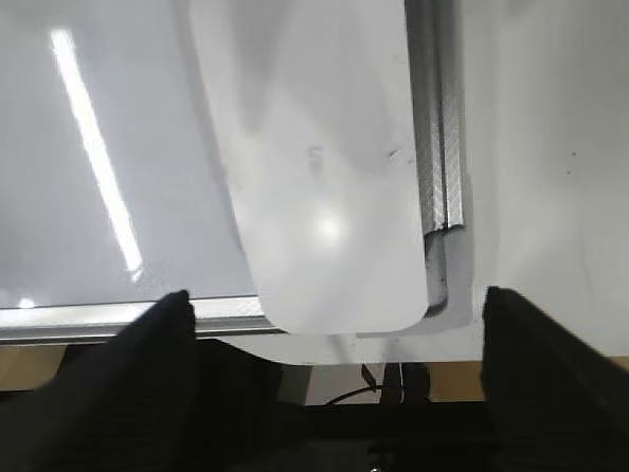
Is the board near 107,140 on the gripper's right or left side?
Left, as far as I can tell.
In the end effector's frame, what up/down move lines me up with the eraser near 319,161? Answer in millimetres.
It's 20mm up.
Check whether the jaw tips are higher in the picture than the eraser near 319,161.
No.
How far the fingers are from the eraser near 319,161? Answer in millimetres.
Around 62mm to the eraser near 319,161.
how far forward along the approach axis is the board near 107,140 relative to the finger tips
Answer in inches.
About 4.0in.
